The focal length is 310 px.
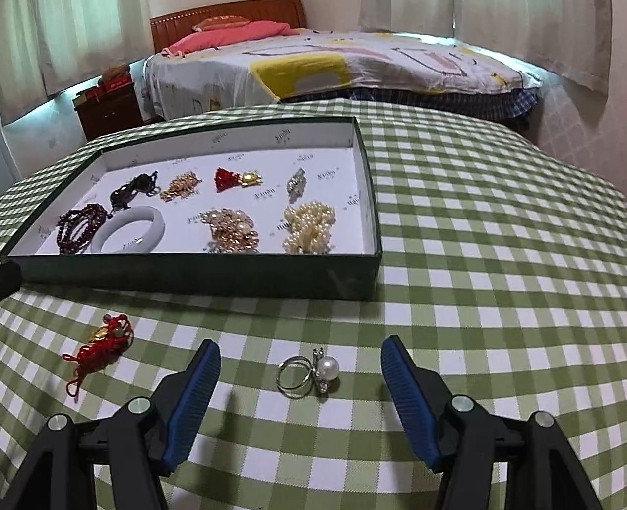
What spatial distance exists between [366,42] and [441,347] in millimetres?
1211

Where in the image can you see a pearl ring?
(309, 372)

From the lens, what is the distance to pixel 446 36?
51.10 inches

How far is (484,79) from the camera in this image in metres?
0.859

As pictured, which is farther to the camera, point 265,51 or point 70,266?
point 265,51

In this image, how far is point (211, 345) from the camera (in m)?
0.108

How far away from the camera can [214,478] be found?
0.327 ft

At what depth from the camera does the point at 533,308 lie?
156 mm

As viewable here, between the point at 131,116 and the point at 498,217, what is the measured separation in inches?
91.09

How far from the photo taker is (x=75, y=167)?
1.287ft

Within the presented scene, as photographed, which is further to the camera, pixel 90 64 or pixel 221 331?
pixel 90 64

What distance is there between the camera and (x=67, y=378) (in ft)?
0.425

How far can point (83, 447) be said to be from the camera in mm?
53

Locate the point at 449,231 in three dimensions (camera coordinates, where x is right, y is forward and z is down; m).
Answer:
(0.102, 0.212, -0.018)

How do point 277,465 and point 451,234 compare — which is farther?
point 451,234

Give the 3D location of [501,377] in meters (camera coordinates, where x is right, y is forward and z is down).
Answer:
(0.099, 0.127, 0.062)

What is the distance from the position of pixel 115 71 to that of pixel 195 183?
2207mm

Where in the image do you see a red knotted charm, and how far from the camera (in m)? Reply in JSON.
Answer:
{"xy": [103, 342], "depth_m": 0.139}

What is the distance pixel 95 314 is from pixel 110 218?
117 mm
